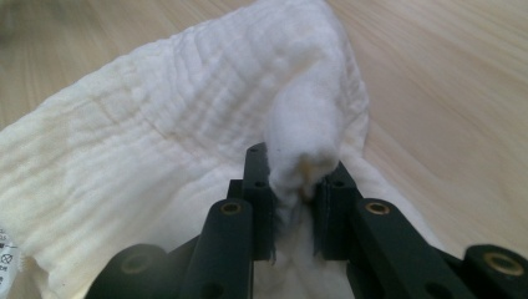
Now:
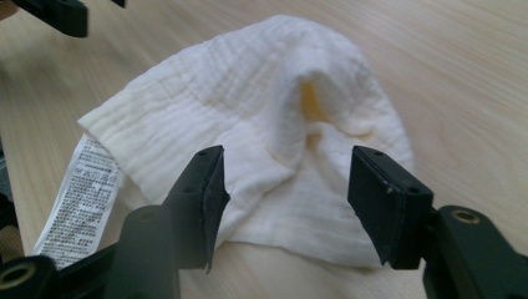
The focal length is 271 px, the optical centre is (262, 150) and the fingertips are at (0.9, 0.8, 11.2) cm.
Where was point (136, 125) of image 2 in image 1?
[48, 170]
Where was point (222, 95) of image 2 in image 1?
[189, 130]
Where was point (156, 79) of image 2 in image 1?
[89, 95]
